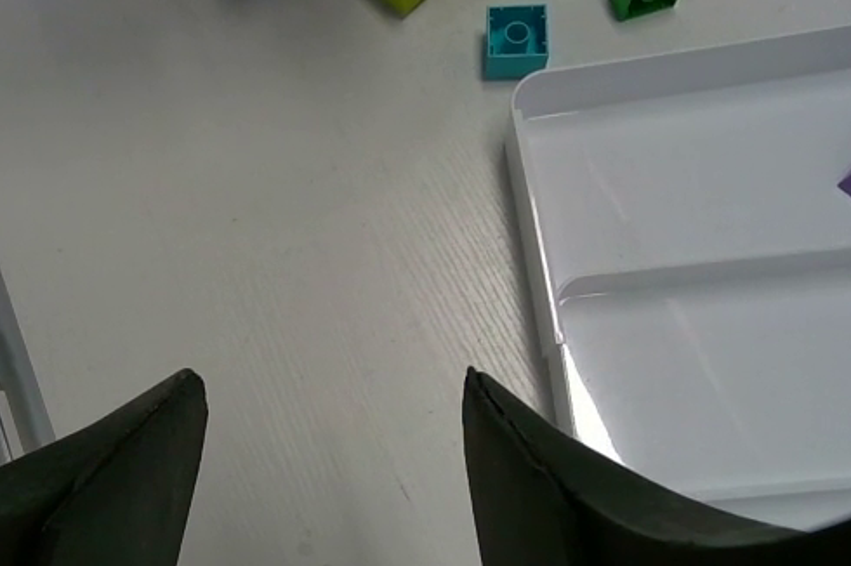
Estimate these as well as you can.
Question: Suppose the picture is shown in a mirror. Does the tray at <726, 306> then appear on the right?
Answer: no

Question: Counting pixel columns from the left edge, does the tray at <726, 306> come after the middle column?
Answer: yes

